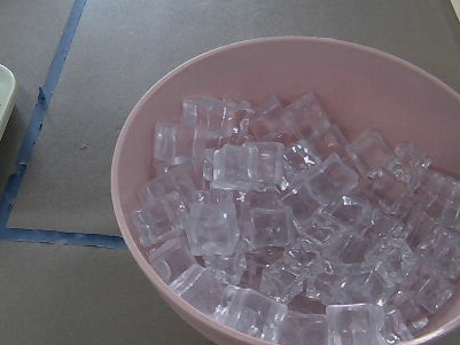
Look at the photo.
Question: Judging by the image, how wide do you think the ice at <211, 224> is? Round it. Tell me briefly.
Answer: Approximately 3cm.

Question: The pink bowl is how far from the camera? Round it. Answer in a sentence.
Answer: I'd estimate 33cm.

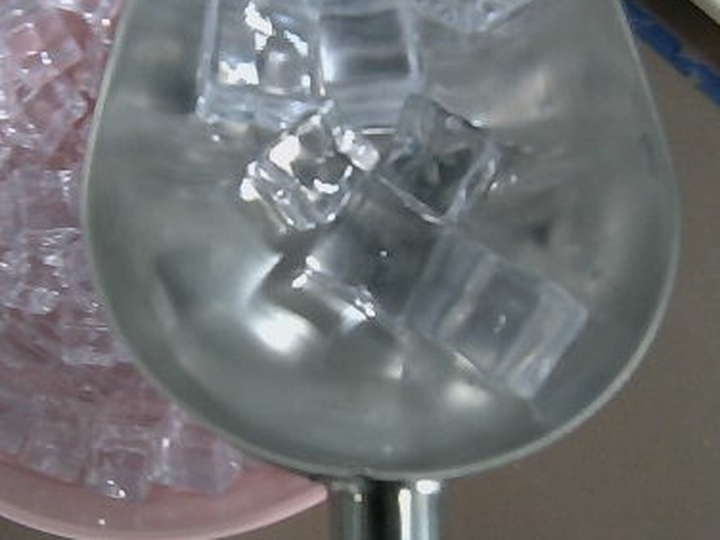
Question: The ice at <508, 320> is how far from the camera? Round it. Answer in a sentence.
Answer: I'd estimate 15cm.

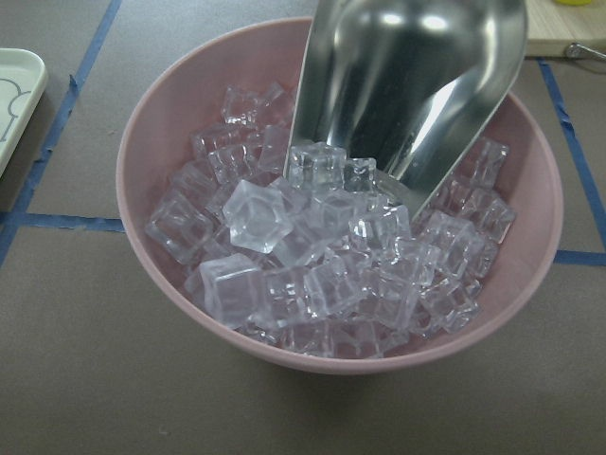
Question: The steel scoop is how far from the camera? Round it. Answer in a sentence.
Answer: I'd estimate 23cm.

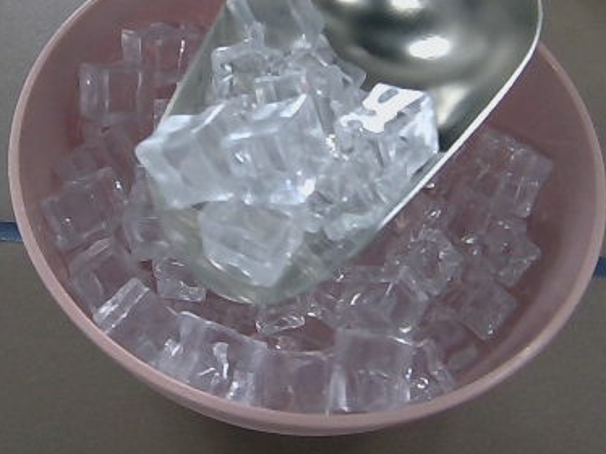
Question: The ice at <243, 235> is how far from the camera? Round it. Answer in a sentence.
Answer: I'd estimate 22cm.

